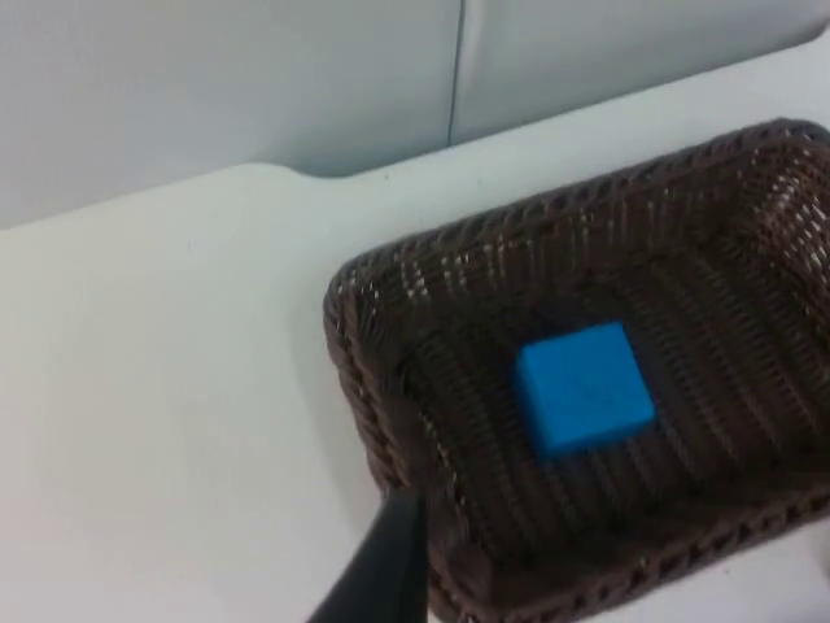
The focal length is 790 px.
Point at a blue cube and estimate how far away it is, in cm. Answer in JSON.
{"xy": [584, 384], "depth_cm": 36.4}
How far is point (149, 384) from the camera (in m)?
0.433
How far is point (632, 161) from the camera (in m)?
0.491
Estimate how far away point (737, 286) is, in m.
0.443
